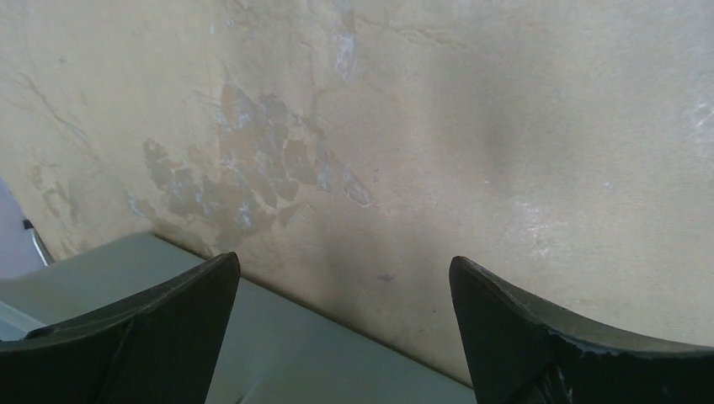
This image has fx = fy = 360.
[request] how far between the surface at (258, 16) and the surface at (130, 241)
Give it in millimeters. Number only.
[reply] 194
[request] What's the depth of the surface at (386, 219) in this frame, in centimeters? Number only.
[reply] 22.6
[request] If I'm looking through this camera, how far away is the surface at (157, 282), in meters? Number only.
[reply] 0.244
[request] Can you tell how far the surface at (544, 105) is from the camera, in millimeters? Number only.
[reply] 176
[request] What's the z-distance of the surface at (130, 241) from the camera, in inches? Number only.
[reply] 10.9
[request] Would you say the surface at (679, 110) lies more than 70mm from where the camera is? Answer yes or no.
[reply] yes
